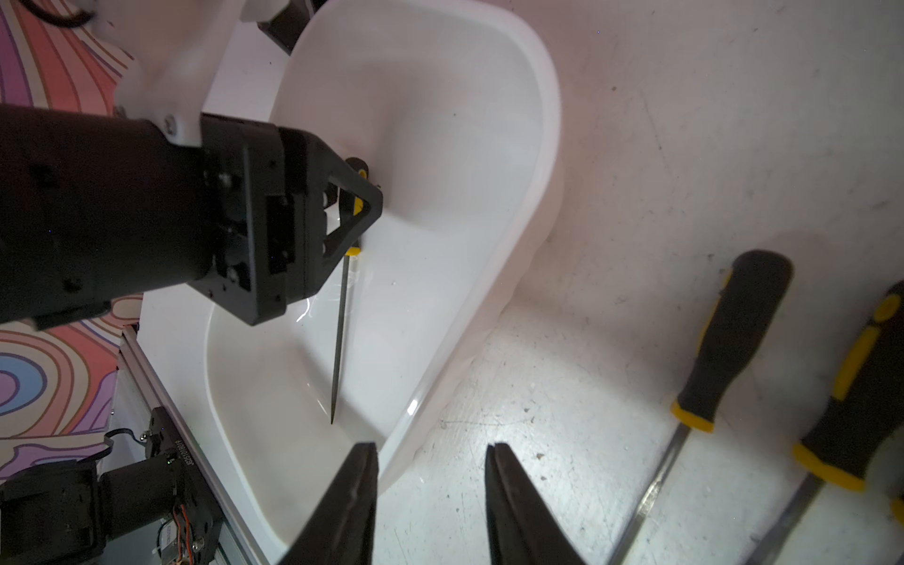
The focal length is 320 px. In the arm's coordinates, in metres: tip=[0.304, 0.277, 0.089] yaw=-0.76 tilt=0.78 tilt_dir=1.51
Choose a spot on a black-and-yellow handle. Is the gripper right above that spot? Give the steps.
Black-and-yellow handle: pixel (761, 273)
Spot straight below the gripper: (524, 404)
Gap right in the picture ~ 0.088 m
Gap up in the picture ~ 0.054 m
Picture right, in the arm's axes = (cos(yaw), sin(yaw)) = (cos(-0.76), sin(-0.76)) = (0.725, -0.689)
Picture up, in the arm's axes = (-sin(yaw), cos(yaw)) = (0.689, 0.725)
Move = gap right * picture right + gap up * picture up = 0.088 * (0.725, -0.689) + 0.054 * (0.689, 0.725) = (0.101, -0.021) m
Goal = tip + move = (0.304, 0.277) + (0.101, -0.021) = (0.405, 0.256) m
Length of the move = sqrt(0.101**2 + (-0.021)**2) = 0.103 m
Lined up (within 0.02 m)? 0.103 >= 0.02, so no
